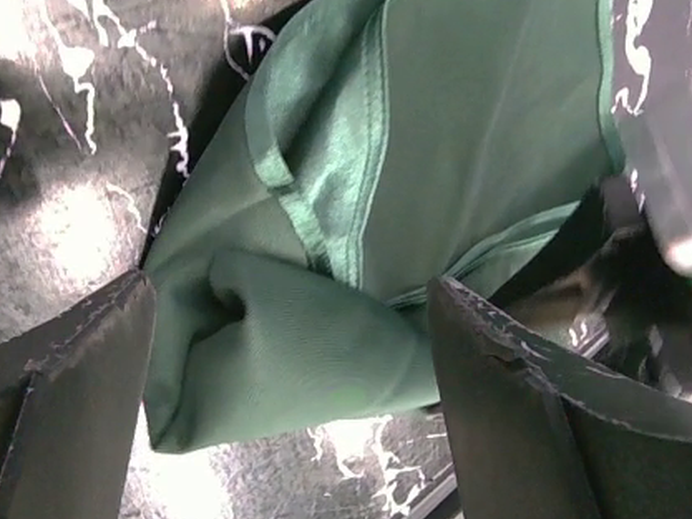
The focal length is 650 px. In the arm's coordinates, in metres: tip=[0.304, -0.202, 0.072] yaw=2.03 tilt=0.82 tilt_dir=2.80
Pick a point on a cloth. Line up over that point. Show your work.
Cloth: at (420, 126)
Where the gripper would land: (178, 220)
Offset right in the picture ≈ 0.105 m
Offset up in the picture ≈ 0.015 m
Picture right, in the arm's axes = (cos(yaw), sin(yaw)) = (cos(2.03), sin(2.03)) = (-0.443, 0.896)
Picture up, in the arm's axes = (-sin(yaw), cos(yaw)) = (-0.896, -0.443)
Move = offset right × picture right + offset up × picture up = 0.105 × (-0.443, 0.896) + 0.015 × (-0.896, -0.443) = (-0.060, 0.087) m
Goal = tip + move = (0.304, -0.202) + (-0.060, 0.087) = (0.244, -0.115) m
Distance to move = √((-0.060)² + 0.087²) = 0.106 m
Already lined up (within 0.02 m)? 0.106 ≥ 0.02, so no
